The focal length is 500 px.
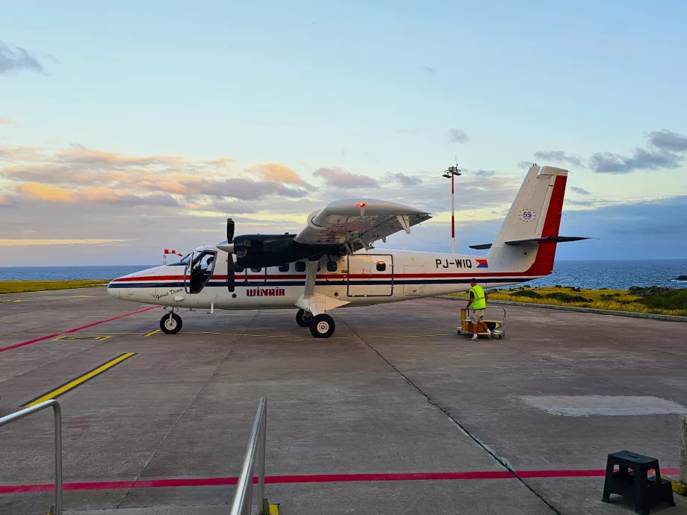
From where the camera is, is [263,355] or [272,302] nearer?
[263,355]

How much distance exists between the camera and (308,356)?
1163 centimetres

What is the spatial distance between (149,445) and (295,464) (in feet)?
6.00

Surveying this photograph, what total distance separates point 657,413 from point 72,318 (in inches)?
826

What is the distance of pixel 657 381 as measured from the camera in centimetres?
891

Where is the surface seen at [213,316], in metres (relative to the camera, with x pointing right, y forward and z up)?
(-5.68, 21.81, -2.59)

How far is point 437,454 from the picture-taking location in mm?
5402

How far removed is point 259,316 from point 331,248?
8.32 m

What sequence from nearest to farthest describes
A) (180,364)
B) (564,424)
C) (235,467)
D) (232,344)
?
(235,467), (564,424), (180,364), (232,344)

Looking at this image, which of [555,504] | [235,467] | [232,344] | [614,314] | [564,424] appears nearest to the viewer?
[555,504]

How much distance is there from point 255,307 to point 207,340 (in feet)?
6.65

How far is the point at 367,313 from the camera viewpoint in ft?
76.7

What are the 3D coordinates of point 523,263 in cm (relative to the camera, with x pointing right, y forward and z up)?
(606, 1681, -21)

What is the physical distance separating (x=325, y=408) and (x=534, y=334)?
1009 centimetres

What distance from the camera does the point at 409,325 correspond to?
18.0 meters

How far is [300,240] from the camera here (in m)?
13.9

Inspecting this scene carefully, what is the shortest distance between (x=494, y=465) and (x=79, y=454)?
4.43 metres

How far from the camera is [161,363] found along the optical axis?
1080cm

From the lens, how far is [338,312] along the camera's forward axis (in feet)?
78.6

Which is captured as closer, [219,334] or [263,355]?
[263,355]

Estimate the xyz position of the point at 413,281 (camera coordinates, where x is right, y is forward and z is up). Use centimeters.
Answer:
(229, 1639, -77)

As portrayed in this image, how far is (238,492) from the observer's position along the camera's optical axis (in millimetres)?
2352

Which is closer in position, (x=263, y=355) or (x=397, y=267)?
(x=263, y=355)
